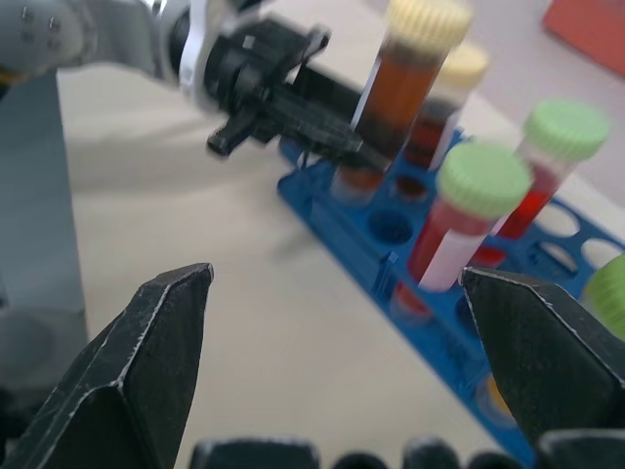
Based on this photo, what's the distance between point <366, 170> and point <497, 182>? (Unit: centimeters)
My estimate is 7.4 centimeters.

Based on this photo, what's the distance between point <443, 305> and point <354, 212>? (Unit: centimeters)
My estimate is 7.3 centimeters.

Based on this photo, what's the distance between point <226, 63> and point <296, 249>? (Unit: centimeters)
My estimate is 12.2 centimeters.

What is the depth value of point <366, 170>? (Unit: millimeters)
Roughly 205 millimeters.

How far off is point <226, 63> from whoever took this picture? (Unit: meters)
Depth: 0.203 meters.

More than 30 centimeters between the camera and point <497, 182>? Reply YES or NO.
NO

